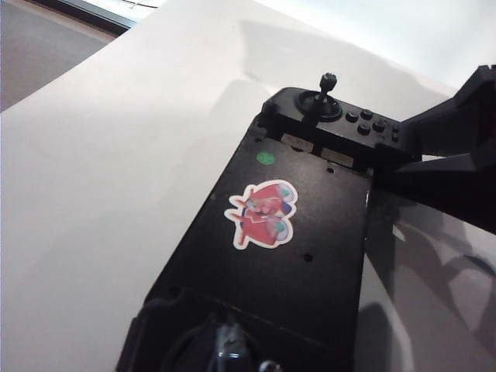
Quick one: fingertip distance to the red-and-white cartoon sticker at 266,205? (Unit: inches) ~3.3 inches.
